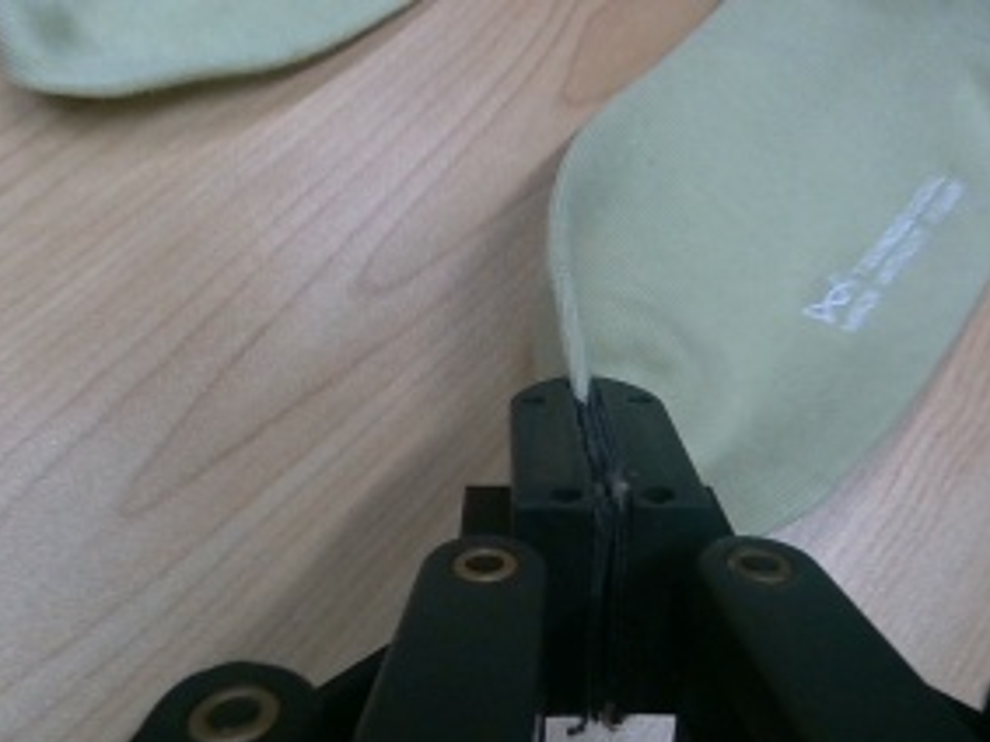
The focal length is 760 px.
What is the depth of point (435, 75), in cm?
14.6
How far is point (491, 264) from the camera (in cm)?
13.4
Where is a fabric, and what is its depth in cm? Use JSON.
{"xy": [89, 47], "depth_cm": 13.4}
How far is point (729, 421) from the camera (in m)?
0.112
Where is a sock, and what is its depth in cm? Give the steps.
Location: (802, 180)
Opposite edges: (666, 60), (966, 312)
Span in pixels = sqrt((966 - 666)^2 + (312 - 60)^2) = 392 px
Actual span ≈ 7.0 cm
Distance from the camera = focal length * actual span / span in pixels = 760 * 7.0 / 392 = 13.6 cm
